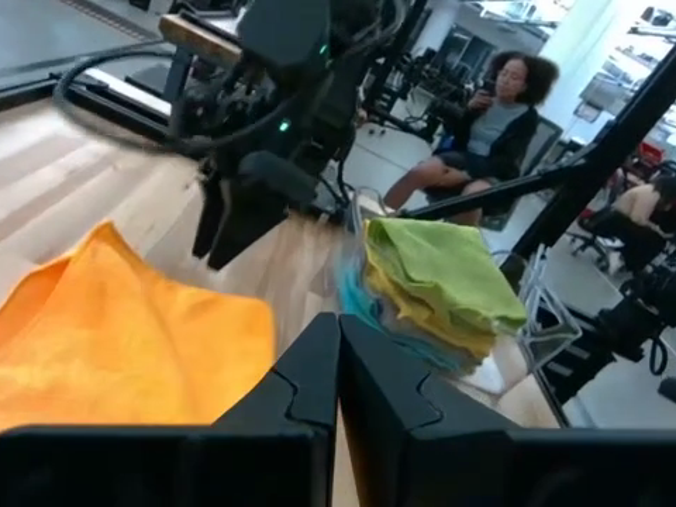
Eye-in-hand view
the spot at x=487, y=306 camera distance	47.1 centimeters
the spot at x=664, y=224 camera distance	417.4 centimeters
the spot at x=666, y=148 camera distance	456.2 centimeters
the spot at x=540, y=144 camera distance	278.7 centimeters
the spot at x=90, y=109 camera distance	61.0 centimeters
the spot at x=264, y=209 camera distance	39.3 centimeters
